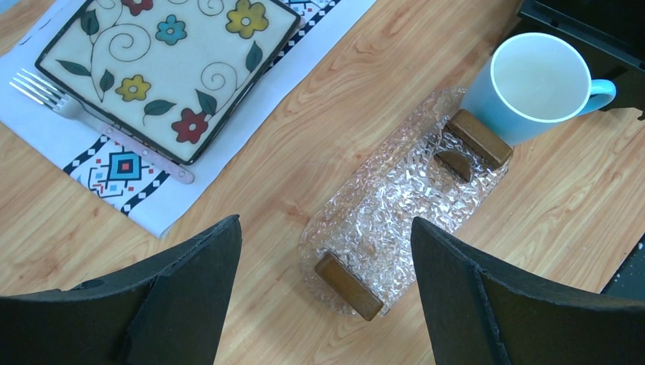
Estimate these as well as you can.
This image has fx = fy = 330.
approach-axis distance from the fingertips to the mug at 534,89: 187 millimeters
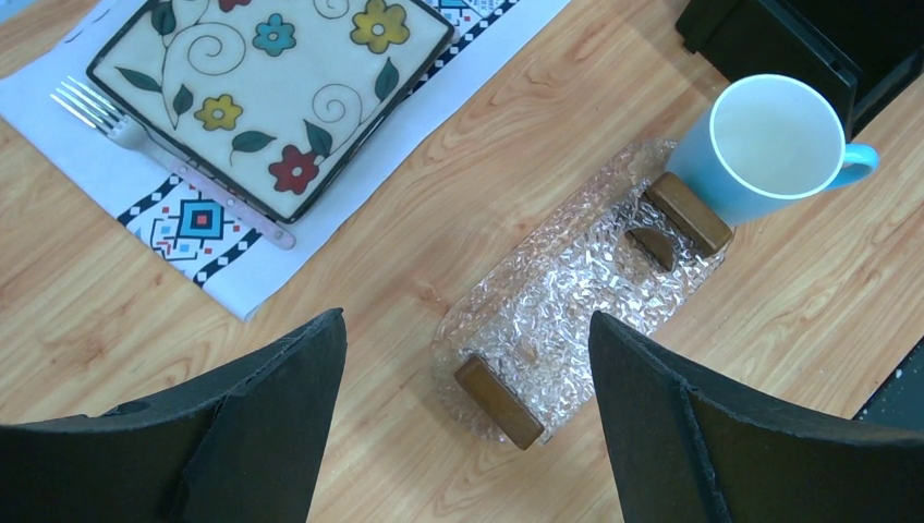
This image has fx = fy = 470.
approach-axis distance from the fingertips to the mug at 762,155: 190 millimeters
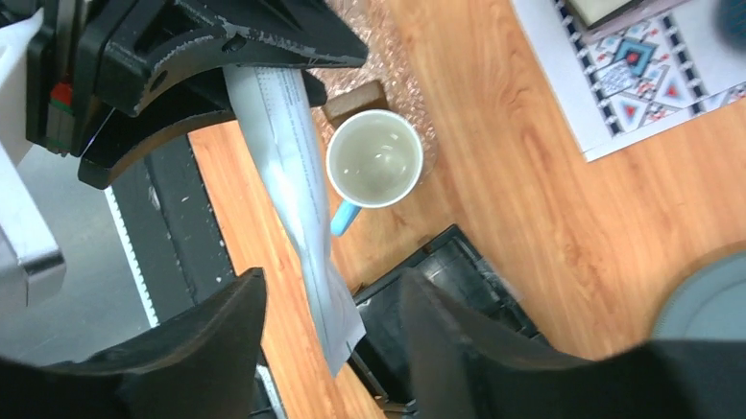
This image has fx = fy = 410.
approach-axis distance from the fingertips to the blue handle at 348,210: 163 millimeters
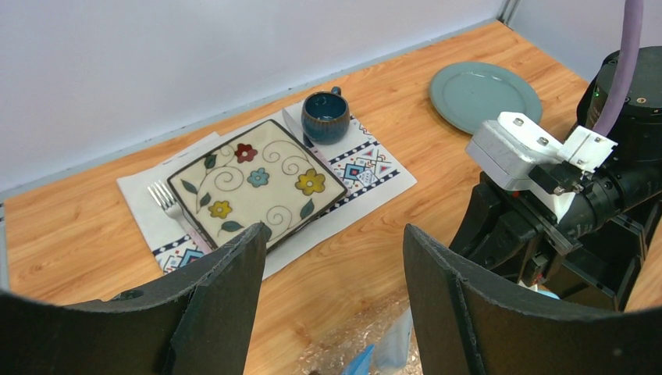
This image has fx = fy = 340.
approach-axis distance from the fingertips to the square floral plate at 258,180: 281 millimeters
